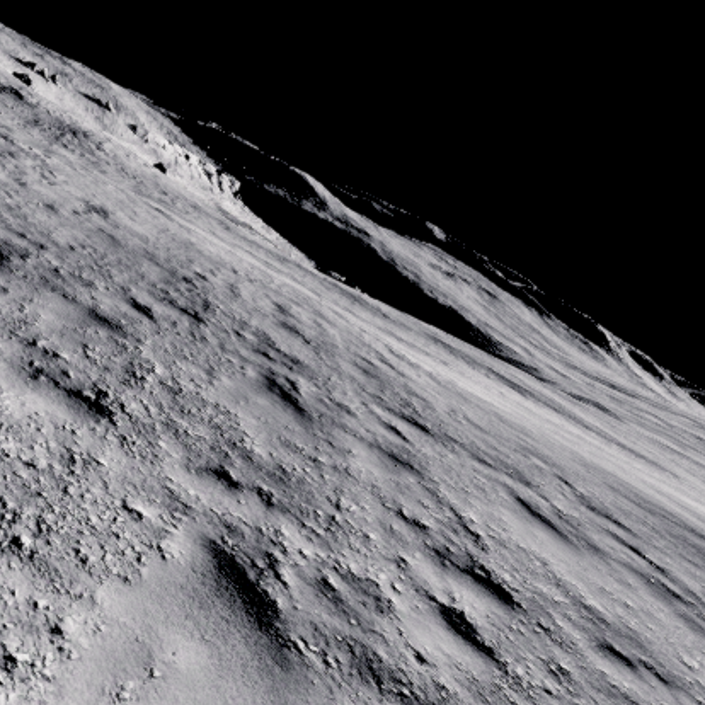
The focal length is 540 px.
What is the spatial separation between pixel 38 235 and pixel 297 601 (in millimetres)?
7450

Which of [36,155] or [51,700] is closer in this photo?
[51,700]

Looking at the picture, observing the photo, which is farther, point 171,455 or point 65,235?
point 65,235

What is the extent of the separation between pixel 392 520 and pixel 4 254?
5924 millimetres

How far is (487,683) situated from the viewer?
3.83m

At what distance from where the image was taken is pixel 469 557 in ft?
18.4

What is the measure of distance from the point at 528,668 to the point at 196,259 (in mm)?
11365

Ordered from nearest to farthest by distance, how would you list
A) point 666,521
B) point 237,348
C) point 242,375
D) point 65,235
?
point 242,375 < point 237,348 < point 65,235 < point 666,521

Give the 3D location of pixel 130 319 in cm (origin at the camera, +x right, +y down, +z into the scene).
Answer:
(-295, -42, 698)

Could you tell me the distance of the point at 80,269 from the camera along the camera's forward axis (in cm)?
780

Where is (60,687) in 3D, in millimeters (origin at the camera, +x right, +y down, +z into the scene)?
(-1274, 1462, 2171)

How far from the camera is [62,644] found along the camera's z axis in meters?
2.36

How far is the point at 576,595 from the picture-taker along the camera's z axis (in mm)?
6096

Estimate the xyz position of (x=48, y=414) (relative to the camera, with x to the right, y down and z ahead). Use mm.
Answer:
(-2423, 501, 4089)

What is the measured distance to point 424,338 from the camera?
170ft

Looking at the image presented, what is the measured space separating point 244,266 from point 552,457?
10.6m

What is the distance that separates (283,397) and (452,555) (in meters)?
2.97

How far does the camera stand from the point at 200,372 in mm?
6551

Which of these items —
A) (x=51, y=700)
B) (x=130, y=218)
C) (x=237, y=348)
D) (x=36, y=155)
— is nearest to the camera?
(x=51, y=700)

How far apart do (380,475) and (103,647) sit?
424 centimetres

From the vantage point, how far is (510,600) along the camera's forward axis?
5.21m

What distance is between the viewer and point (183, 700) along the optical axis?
243cm

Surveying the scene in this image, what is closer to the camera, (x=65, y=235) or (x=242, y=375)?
(x=242, y=375)
